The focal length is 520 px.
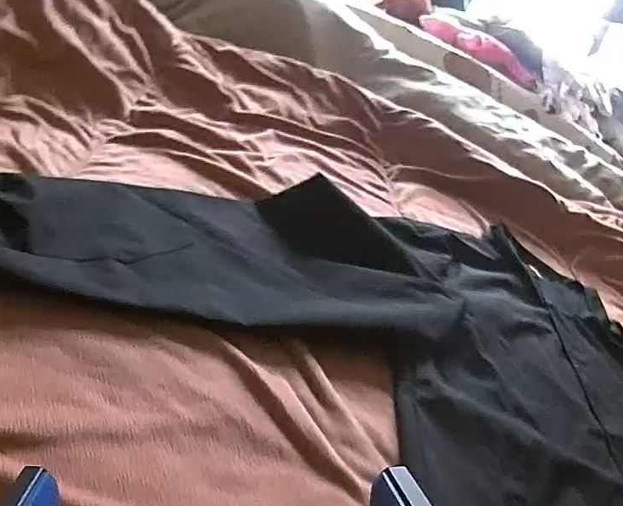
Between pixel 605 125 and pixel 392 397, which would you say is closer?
pixel 392 397

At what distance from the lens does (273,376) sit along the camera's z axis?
1.104 feet

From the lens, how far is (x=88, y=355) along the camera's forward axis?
287 millimetres

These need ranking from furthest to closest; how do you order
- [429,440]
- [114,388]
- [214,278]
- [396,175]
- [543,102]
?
[543,102], [396,175], [214,278], [429,440], [114,388]

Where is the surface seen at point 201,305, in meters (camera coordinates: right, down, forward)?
(-0.077, 0.037, 0.357)

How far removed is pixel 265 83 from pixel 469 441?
2.286 ft

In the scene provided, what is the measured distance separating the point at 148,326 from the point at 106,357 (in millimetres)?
42

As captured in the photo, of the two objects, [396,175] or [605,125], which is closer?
[396,175]

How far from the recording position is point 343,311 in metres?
0.408

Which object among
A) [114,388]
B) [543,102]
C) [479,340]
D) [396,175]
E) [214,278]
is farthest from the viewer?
[543,102]

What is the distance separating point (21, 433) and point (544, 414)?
43.0 centimetres

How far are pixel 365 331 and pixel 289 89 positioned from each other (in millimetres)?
588

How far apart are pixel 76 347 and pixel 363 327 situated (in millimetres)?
217

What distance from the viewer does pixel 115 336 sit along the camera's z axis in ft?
1.010

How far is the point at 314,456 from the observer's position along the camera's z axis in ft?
0.975

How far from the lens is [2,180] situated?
0.376m

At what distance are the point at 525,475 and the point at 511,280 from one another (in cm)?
34.6

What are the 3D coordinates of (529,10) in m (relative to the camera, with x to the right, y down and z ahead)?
(1.090, -1.181, 2.170)

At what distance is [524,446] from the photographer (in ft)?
1.231

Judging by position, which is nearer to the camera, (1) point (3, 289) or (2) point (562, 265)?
(1) point (3, 289)

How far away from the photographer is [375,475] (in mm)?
307

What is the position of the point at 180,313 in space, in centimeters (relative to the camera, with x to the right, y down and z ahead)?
(-8.9, 4.1, 34.5)

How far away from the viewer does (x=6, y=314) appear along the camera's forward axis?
0.282m
